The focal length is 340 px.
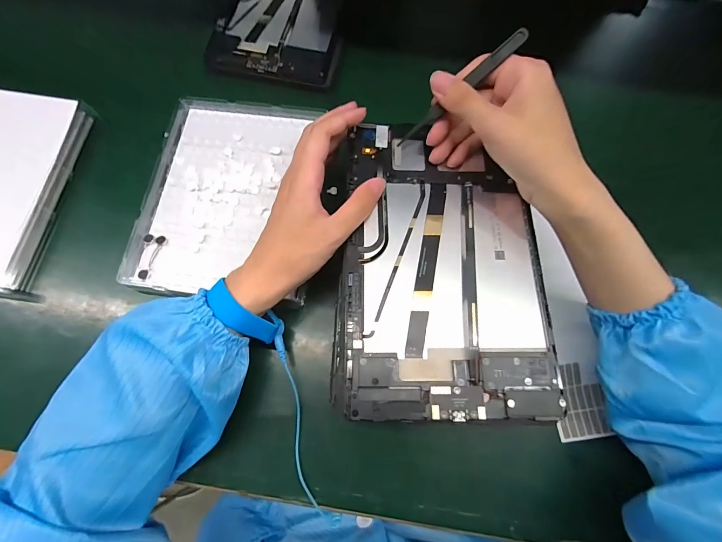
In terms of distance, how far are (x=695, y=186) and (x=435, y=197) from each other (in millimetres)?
739

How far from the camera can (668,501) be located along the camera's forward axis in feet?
0.73

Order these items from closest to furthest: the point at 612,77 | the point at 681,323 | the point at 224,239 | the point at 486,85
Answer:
the point at 681,323 < the point at 486,85 < the point at 224,239 < the point at 612,77

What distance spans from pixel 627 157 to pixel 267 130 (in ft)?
2.78

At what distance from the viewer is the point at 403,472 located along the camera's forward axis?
0.935 ft

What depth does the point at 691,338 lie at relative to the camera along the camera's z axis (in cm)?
21.2

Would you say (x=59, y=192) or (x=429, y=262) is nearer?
(x=429, y=262)

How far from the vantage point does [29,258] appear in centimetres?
32.4

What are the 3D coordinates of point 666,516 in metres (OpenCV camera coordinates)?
(0.196, 0.157, 0.216)

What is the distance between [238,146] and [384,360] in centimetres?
27.5

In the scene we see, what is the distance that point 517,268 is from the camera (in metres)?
0.26

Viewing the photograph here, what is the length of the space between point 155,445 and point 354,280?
0.596 feet

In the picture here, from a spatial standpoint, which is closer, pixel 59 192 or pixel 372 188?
pixel 372 188

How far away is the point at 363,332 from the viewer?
23.9 cm

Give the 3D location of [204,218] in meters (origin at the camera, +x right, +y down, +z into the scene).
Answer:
(-0.154, -0.052, 0.332)

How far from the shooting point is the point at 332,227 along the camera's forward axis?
9.75 inches

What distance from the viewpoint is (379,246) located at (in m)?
0.26

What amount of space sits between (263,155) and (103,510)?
31.9 cm

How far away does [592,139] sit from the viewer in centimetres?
85.2

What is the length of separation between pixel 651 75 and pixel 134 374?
105.0 cm

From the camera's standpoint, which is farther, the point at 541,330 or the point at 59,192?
the point at 59,192

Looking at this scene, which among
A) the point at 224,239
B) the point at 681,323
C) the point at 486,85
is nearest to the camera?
the point at 681,323

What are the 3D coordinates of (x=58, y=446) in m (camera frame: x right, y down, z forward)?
(-0.201, 0.116, 0.223)
